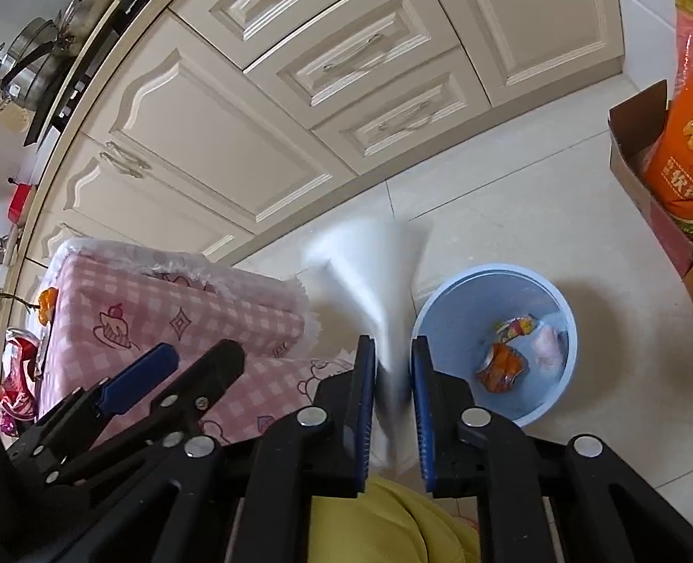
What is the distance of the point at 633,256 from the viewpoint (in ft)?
1.913

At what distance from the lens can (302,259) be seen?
44.46 inches

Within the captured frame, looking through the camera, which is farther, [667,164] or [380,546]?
[667,164]

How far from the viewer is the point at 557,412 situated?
0.599 m

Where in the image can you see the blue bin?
(556, 305)

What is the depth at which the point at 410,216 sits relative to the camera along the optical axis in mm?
945

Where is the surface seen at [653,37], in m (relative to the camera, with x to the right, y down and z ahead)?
(0.624, -0.505, 0.423)

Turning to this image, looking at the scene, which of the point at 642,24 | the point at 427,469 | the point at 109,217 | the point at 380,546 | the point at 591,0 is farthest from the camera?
the point at 109,217

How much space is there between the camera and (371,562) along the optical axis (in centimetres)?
23.5

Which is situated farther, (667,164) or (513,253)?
(513,253)

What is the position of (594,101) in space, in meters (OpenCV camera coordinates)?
(0.635, -0.466, 0.707)

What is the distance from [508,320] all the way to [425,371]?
655mm

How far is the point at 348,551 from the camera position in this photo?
0.243 m

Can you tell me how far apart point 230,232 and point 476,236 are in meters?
0.759

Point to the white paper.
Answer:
[370, 269]

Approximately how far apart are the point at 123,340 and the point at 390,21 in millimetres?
680

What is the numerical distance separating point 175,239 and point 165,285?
876 mm

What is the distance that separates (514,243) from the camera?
757 millimetres

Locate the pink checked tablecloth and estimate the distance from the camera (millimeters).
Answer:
[163,305], 331 millimeters

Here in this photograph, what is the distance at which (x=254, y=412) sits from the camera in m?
0.301
